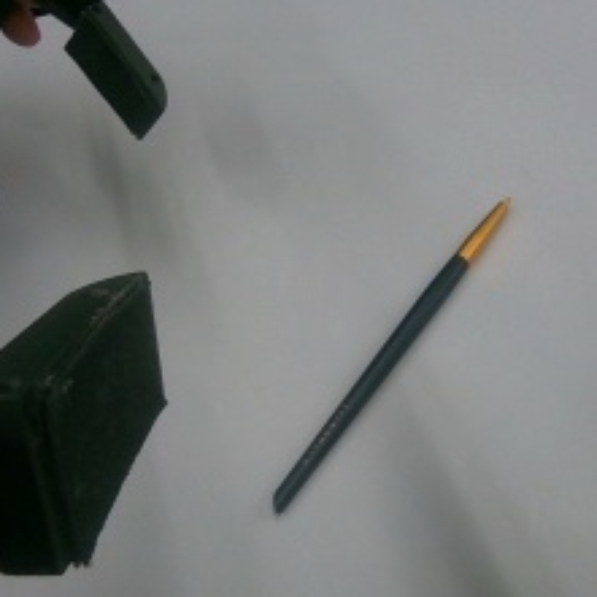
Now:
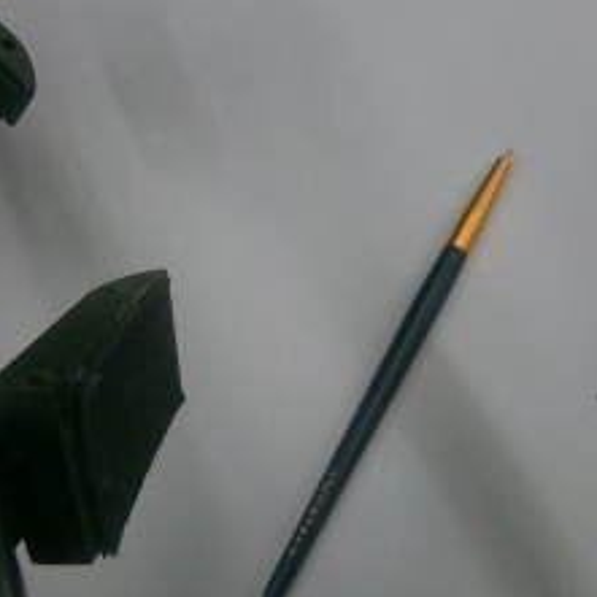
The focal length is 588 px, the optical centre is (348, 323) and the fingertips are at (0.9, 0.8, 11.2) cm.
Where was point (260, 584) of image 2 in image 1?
[271, 489]
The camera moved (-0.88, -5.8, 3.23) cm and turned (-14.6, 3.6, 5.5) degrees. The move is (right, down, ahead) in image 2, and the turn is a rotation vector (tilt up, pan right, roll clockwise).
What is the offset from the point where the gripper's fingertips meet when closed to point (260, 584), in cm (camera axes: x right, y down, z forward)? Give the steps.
Same point in image 1: (271, 489)
Lens distortion: small
Corrected for the turn = (271, 489) rotated by (14.6, -3.6, -5.5) degrees = (245, 344)
Disparity in y = 344 - 584 = -240 px
Pixels from centre = 344 - 323 = 21 px
Depth = (focal length × move down - pixels from centre × move ahead) / disparity = (588 × (-5.8) - 21 × 3.23) / (-240) = (-3410.4 - 67.83) / (-240) = -3478.23 / (-240) = 14.5 cm
Right of the camera = (x - centre x) × depth / focal length = (260 - 348) × 14.5 / 588 = -2.2 cm
Down from the camera = (y - centre y) × depth / focal length = (584 - 323) × 14.5 / 588 = 6.4 cm
Offset = (right, down, depth) - fingertips = (-2.2, 6.4, 14.5) - (0.9, 0.8, 11.2) = (-3.1, 5.6, 3.3) cm
Between the fingers? no
